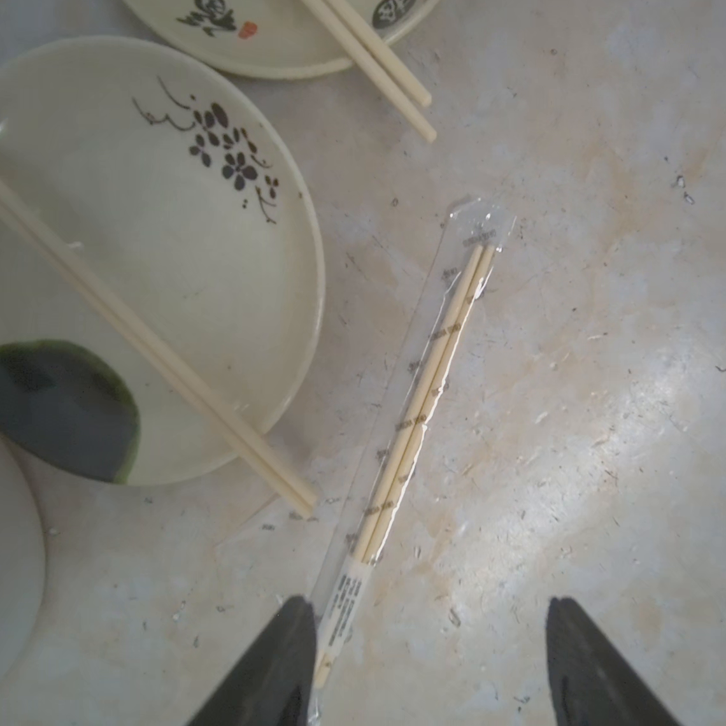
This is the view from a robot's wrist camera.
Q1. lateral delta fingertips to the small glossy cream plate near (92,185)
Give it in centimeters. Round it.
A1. left 12 cm

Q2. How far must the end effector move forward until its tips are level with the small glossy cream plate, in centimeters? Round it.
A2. 11 cm

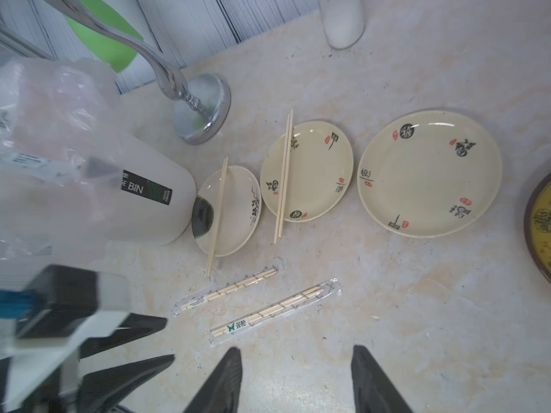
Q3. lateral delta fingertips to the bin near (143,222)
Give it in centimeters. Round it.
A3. left 24 cm

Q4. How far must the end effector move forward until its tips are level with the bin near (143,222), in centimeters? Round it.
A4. 25 cm

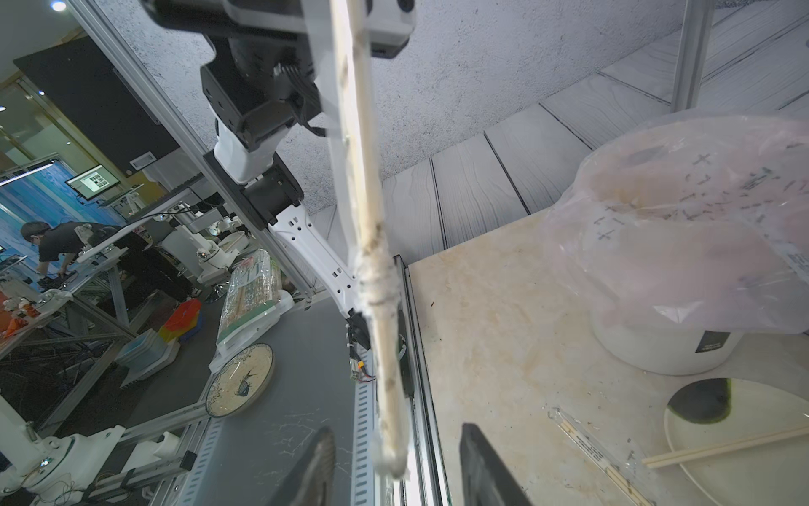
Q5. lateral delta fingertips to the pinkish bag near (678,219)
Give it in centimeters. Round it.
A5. right 23 cm

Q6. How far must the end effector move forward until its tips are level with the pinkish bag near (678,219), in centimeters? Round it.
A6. 17 cm

